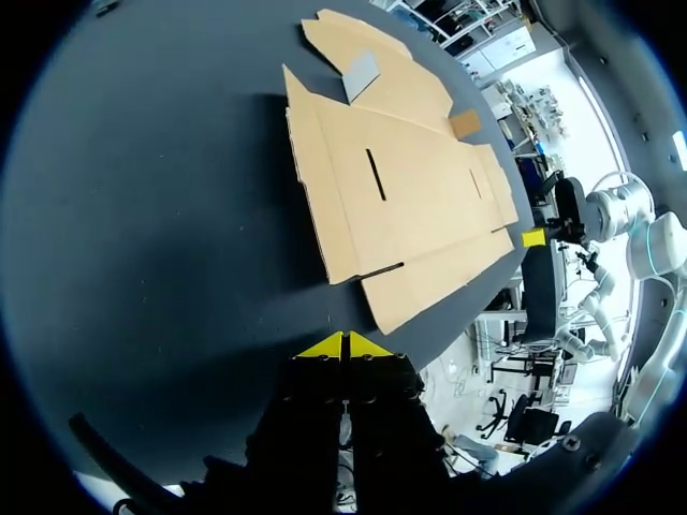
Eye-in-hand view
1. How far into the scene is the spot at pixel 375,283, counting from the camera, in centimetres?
Estimated at 13.6 centimetres.
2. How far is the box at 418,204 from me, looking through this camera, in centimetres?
Close to 18.1 centimetres.
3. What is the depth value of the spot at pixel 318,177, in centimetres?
Somewhere near 11.0 centimetres.
